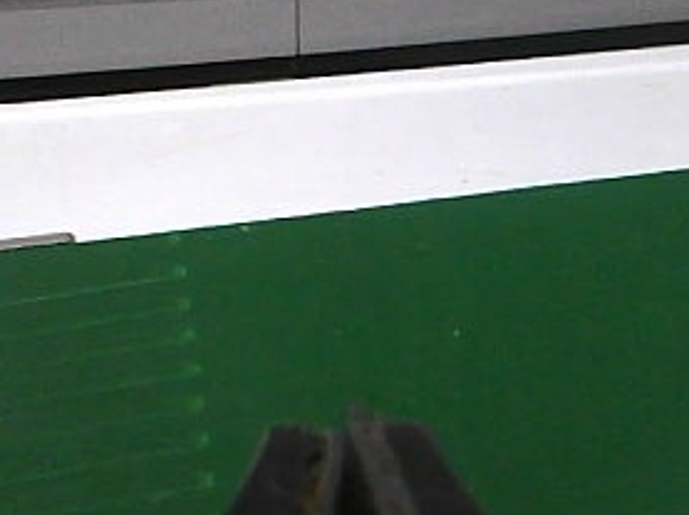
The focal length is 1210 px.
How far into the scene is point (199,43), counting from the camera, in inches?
Roughly 23.9 inches
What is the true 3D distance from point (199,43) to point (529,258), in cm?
Roughly 25.2 centimetres
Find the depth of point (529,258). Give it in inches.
Roughly 16.7 inches
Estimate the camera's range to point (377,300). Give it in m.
Roughly 0.411 metres
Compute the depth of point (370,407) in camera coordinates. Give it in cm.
Roughly 37.8 centimetres
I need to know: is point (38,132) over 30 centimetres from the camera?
Yes
